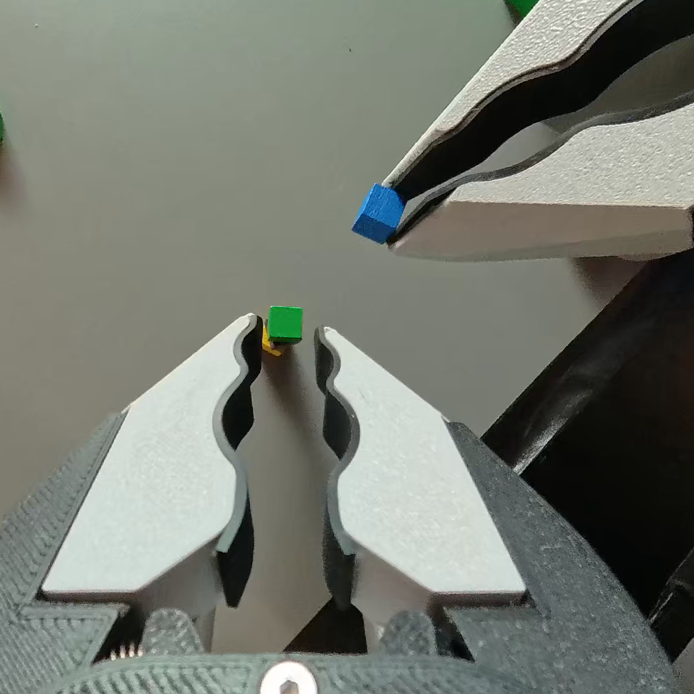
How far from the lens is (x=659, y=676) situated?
2.27 inches

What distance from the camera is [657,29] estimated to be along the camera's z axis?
0.341 ft

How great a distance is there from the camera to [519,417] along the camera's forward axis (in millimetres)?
200

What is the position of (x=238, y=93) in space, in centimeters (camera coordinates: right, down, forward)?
(-4.5, -9.8, 18.6)

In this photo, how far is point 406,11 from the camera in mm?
211

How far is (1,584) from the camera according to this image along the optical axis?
0.057 metres

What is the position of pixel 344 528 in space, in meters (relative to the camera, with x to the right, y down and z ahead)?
(-0.001, 0.029, 0.071)

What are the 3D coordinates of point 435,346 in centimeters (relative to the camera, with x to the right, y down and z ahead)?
(3.4, 0.1, 19.4)

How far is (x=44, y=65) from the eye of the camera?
16.6cm

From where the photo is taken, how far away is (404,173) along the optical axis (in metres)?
0.126

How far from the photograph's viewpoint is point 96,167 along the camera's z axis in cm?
16.6

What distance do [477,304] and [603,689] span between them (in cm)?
15.8

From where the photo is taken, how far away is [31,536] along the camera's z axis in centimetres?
6.4
